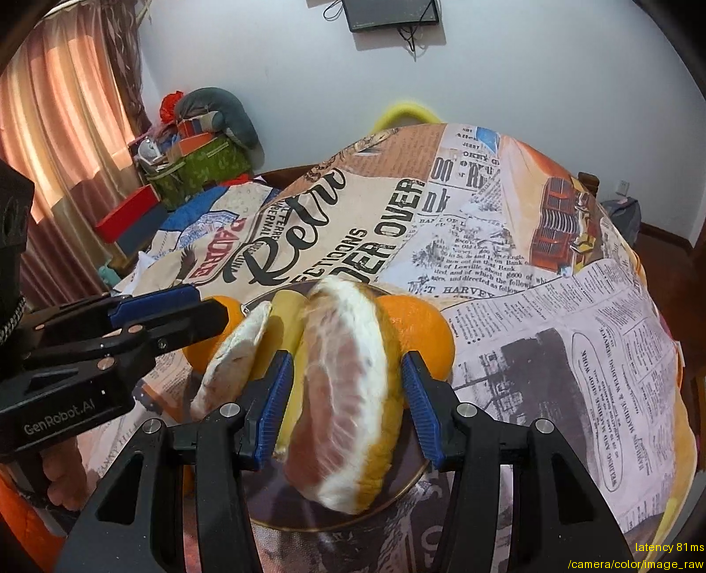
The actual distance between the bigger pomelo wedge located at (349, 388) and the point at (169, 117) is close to 2.078 m.
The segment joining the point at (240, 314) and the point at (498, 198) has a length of 0.361 m.
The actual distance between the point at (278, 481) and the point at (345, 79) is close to 1.452 m.
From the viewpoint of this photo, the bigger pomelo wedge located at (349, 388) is 0.094 m away.
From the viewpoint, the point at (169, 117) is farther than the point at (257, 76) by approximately 0.186 m.
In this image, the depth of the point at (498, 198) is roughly 0.330 m.
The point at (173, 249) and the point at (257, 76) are 1.097 m apart.
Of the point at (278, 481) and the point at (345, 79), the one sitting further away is the point at (345, 79).
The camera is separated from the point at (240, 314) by 0.187 m.
